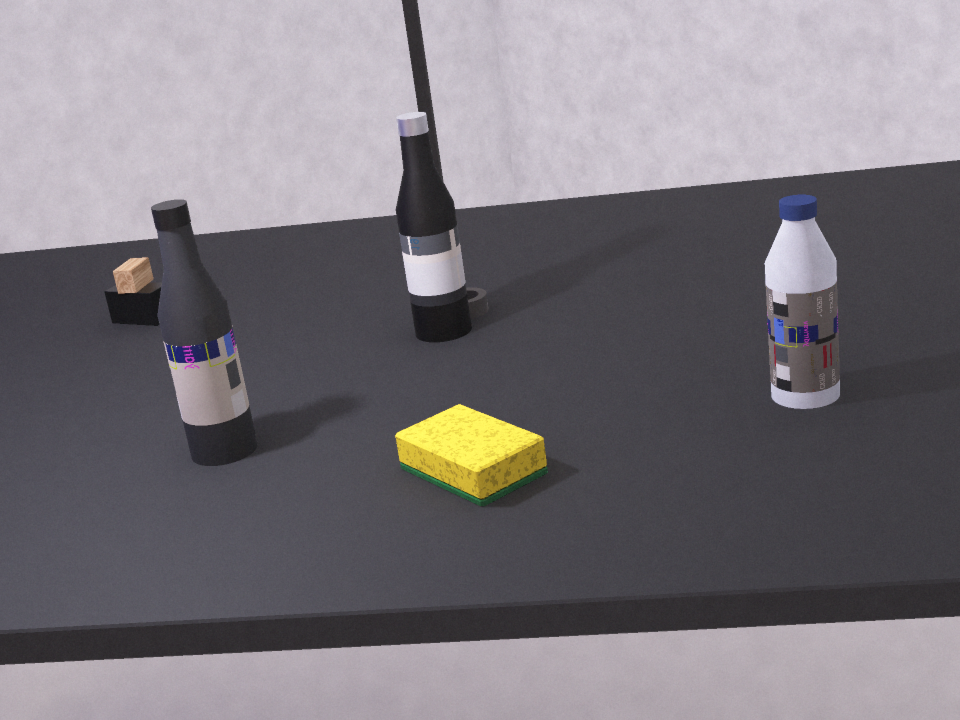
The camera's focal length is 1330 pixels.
(1) i need the depth for the bottle at (200, 346)
(in m) Use a full sentence.
Solution: Relative to the camera, the bottle at (200, 346) sits at a depth of 1.134 metres.
(2) Which is nearer in depth, the surface at (453, 237) or the sponge at (472, 454)? Use a full sentence.
Solution: The surface at (453, 237) and the sponge at (472, 454) differ in depth, and the closer of them is the sponge at (472, 454).
(3) the depth at the block at (135, 305)? (in m) Use a full sentence.
Solution: The distance from the camera to the block at (135, 305) is 1.544 metres.
(4) I wonder if the surface at (485, 308) is further away from the camera than the surface at (517, 510). Reply YES or NO.
Solution: YES
(5) What's the camera's distance to the surface at (229, 394)? (in m) Use a full sentence.
Solution: The surface at (229, 394) has a depth from the camera of 1.160 metres.
(6) How far does the camera sit from the surface at (325, 555)? (in m) Use a full sentence.
Solution: The surface at (325, 555) sits 1.008 metres from the camera.
(7) What's the z-distance of the surface at (147, 552) from the camera? (in m) Use a full sentence.
Solution: The surface at (147, 552) lies at roughly 1.048 metres from the camera.
